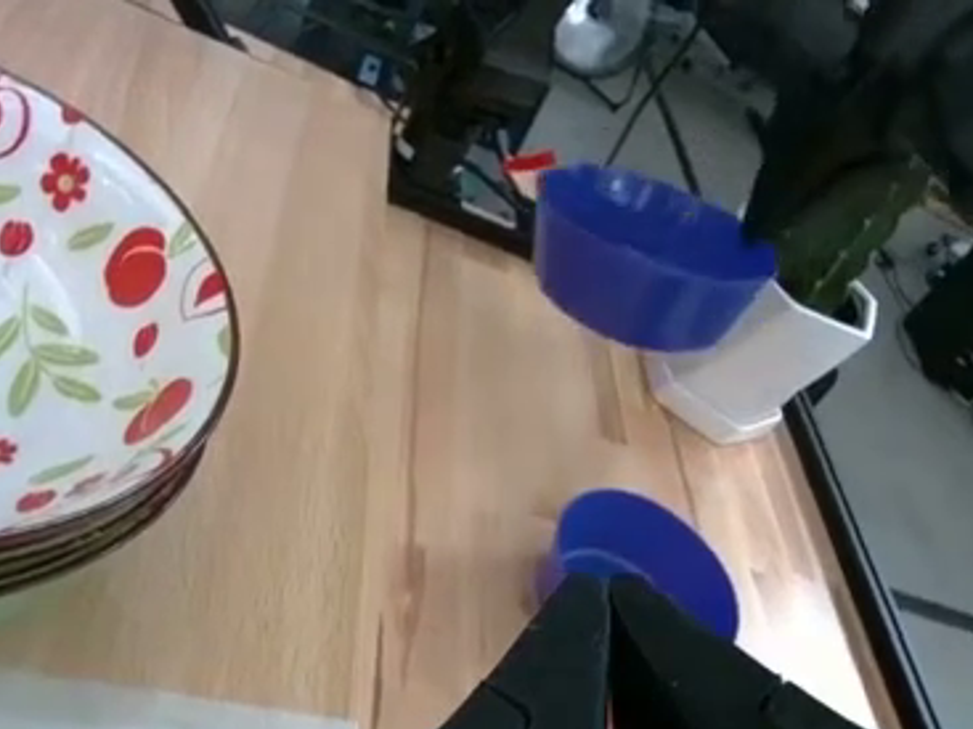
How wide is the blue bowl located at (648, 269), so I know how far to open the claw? 4.1 inches
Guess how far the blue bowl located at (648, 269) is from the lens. 14.7 inches
